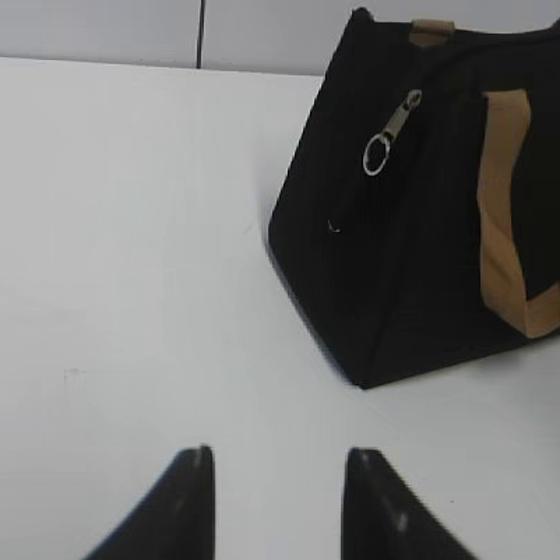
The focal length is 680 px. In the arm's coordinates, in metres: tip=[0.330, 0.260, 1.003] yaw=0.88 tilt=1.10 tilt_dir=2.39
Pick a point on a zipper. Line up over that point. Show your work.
Zipper: at (393, 124)
Where the gripper would land: below the picture
Gap right in the picture ≈ 0.066 m
Gap up in the picture ≈ 0.243 m
Picture right, in the arm's axes = (cos(yaw), sin(yaw)) = (cos(0.88), sin(0.88)) = (0.637, 0.771)
Picture up, in the arm's axes = (-sin(yaw), cos(yaw)) = (-0.771, 0.637)
Move = gap right × picture right + gap up × picture up = 0.066 × (0.637, 0.771) + 0.243 × (-0.771, 0.637) = (-0.145, 0.206) m
New position = tip + move = (0.330, 0.260) + (-0.145, 0.206) = (0.185, 0.466) m
Length of the move = √((-0.145)² + 0.206²) = 0.252 m
Already lined up (within 0.02 m)? 0.252 ≥ 0.02, so no
